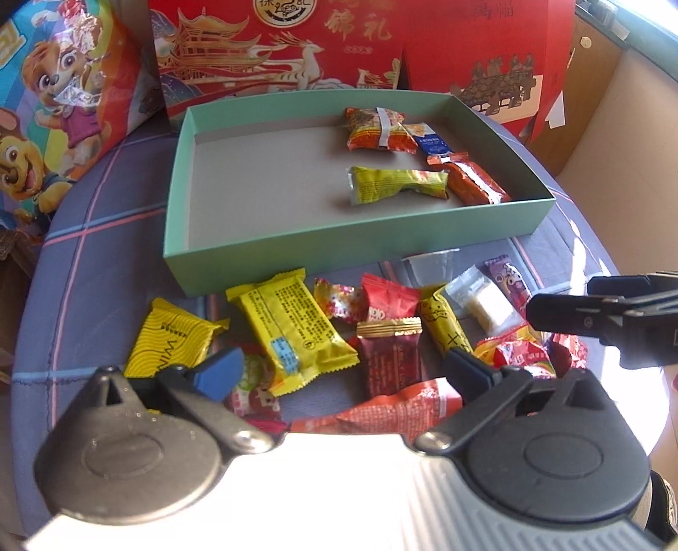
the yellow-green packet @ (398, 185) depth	12 in
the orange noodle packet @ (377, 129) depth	13 in
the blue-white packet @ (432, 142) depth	15 in
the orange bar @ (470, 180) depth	13 in
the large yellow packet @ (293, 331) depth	8 in
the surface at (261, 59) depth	12 in
